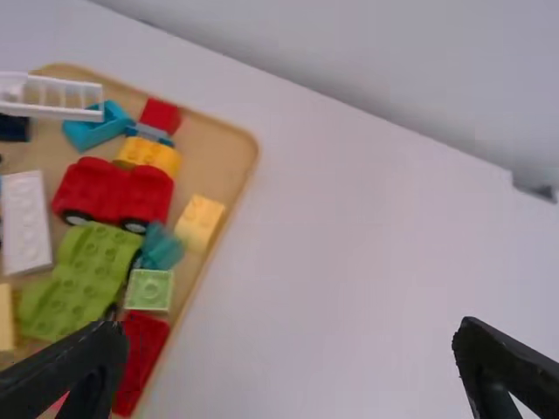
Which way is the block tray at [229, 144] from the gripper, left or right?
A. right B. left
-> B
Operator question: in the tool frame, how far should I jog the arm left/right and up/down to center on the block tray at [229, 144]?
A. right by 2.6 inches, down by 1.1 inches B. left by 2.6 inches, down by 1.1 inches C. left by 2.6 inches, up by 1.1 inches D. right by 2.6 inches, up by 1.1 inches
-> B
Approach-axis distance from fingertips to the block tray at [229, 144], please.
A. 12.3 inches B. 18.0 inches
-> A
